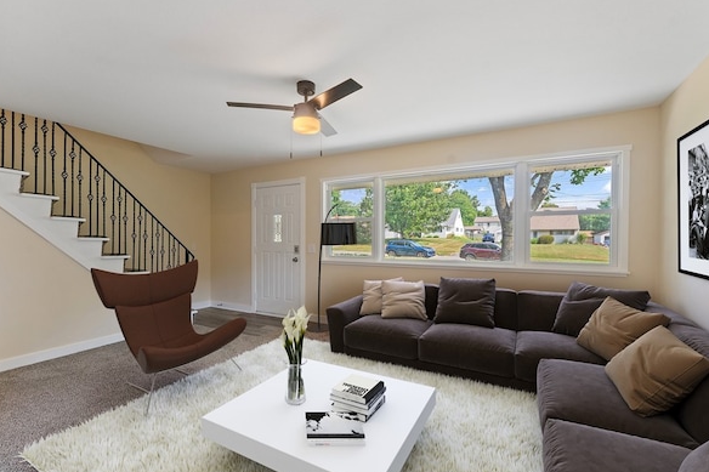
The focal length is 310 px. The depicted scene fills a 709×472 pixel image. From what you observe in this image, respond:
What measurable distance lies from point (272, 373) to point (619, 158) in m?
3.87

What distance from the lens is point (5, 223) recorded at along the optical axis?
10.2ft

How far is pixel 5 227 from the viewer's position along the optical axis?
3.10 metres

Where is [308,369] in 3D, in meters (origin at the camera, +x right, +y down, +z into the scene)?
(-0.33, 0.99, 2.32)

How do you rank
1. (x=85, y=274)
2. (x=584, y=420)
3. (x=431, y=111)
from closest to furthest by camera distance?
(x=584, y=420)
(x=431, y=111)
(x=85, y=274)

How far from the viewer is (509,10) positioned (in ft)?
5.30

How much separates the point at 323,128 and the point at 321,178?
6.52 ft

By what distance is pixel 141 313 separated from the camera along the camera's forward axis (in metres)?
2.83

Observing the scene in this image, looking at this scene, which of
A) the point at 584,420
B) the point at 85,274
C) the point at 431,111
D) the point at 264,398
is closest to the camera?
the point at 584,420

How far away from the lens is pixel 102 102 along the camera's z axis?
2.82 metres

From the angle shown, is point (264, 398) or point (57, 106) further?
point (57, 106)

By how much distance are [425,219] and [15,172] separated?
14.2ft

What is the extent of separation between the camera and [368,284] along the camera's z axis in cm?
368

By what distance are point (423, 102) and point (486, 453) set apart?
2.61m

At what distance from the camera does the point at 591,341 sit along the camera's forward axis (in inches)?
88.7

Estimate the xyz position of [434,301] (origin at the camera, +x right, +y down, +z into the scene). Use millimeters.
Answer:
(872, 713, 3376)

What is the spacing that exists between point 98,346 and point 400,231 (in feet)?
12.6

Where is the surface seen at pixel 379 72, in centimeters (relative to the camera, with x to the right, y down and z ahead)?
(18, -118, 224)

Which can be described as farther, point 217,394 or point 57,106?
point 57,106

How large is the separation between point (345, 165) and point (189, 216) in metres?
2.94

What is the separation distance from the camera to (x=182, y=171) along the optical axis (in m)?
5.29

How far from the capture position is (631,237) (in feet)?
9.46

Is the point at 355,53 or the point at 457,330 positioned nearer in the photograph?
the point at 355,53
